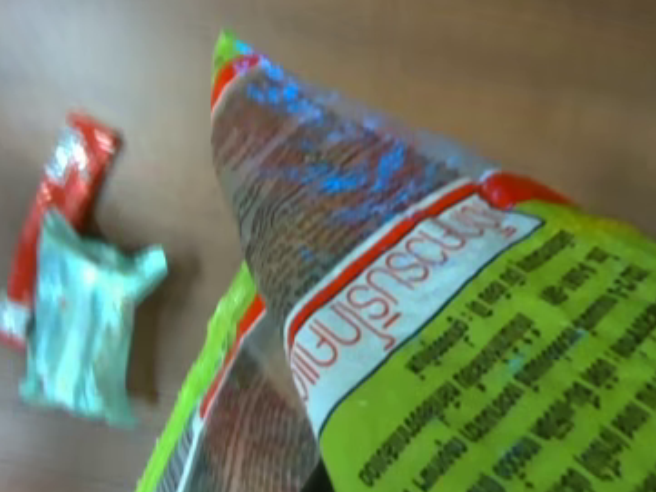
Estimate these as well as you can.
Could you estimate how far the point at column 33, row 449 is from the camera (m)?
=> 0.432 m.
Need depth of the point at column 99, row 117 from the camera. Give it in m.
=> 0.389 m.
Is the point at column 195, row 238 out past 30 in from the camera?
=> No.
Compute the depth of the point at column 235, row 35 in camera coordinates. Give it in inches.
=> 14.5 in.
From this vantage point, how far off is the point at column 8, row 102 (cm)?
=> 39.6 cm.
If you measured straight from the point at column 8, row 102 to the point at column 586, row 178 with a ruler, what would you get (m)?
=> 0.366 m.
